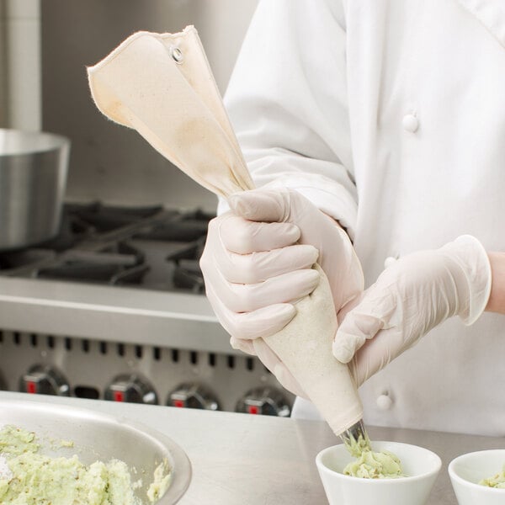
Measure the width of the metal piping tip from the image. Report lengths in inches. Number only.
1
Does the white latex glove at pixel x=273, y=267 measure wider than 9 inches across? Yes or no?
no
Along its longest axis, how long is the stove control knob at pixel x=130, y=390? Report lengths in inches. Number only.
2
